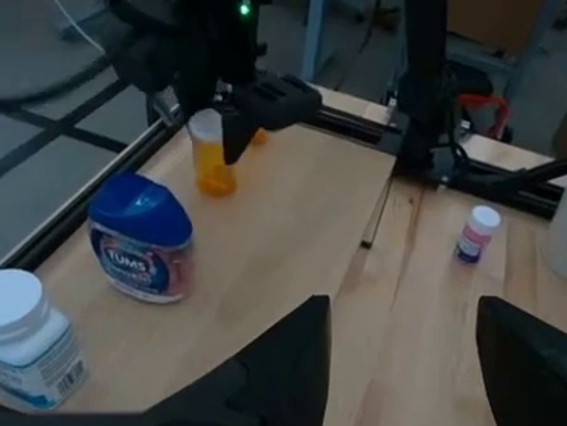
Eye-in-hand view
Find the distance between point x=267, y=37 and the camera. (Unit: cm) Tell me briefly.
Judging by eye, point x=267, y=37 is 293.0 centimeters from the camera.

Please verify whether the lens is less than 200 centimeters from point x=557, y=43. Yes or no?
no

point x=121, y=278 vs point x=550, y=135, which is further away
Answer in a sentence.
Comparing how far point x=121, y=278 and point x=550, y=135 are from the camera, the farther is point x=550, y=135.

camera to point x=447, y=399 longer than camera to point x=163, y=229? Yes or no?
yes

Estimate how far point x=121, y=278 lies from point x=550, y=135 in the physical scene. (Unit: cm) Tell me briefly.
The 3D distance between point x=550, y=135 and point x=121, y=278 comes to 272.9 centimeters.

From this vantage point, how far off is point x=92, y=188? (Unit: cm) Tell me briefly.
Point x=92, y=188 sits 66.0 centimeters from the camera.

